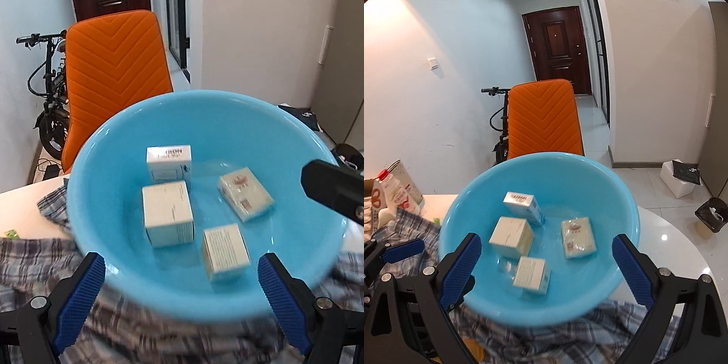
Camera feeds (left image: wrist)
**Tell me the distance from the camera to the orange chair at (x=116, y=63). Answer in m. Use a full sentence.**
The orange chair at (x=116, y=63) is at a depth of 0.752 m.

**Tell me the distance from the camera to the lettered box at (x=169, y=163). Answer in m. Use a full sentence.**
The lettered box at (x=169, y=163) is at a depth of 0.287 m.

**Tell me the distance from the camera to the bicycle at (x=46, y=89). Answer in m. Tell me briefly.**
The bicycle at (x=46, y=89) is at a depth of 1.190 m.

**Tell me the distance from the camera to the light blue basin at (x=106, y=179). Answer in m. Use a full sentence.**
The light blue basin at (x=106, y=179) is at a depth of 0.269 m.

